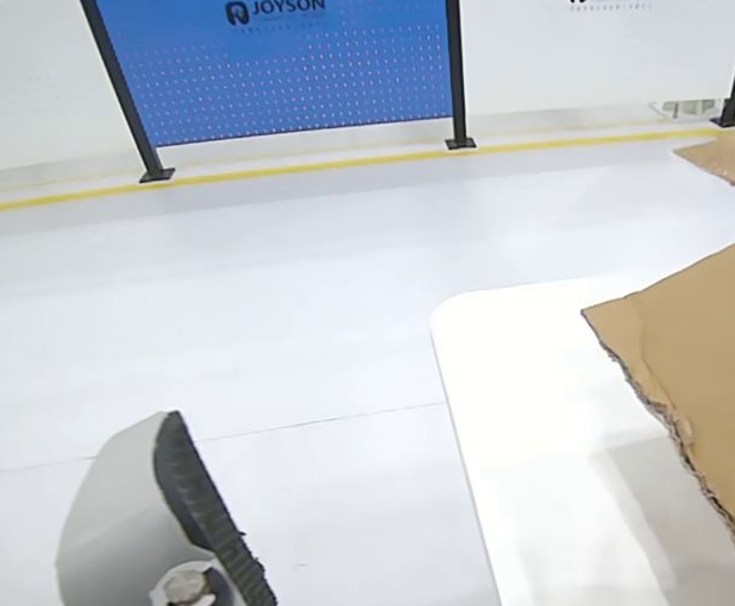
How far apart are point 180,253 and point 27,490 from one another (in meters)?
1.092

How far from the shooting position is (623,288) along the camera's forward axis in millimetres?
513

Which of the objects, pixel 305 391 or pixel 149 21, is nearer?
pixel 305 391

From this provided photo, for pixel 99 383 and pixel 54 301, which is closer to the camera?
pixel 99 383

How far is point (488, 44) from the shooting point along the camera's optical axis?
277.6 cm

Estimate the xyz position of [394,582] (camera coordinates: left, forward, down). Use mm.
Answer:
(-38, 1022, 525)

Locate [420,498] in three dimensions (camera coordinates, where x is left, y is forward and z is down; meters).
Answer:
(-0.104, 1.185, 0.413)

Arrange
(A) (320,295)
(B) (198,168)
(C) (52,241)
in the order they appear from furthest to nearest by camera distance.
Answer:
(B) (198,168), (C) (52,241), (A) (320,295)

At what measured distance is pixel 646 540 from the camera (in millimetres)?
287

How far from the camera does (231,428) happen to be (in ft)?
4.790

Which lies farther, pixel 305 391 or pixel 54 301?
pixel 54 301

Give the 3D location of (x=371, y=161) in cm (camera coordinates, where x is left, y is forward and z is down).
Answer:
(-3.1, 290.4, -64.9)

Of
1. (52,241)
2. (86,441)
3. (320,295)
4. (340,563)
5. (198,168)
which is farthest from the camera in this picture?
(198,168)

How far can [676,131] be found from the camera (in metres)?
2.911

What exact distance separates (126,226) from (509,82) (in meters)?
1.785

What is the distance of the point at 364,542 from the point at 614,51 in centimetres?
262.5

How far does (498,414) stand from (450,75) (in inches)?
106.27

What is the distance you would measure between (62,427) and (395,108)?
2.029 m

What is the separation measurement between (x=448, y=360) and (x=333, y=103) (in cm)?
262.3

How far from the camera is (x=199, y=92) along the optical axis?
285.8 centimetres

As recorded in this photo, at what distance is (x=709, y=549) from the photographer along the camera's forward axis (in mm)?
274

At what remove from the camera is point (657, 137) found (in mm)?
2855

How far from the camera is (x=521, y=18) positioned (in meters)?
2.718
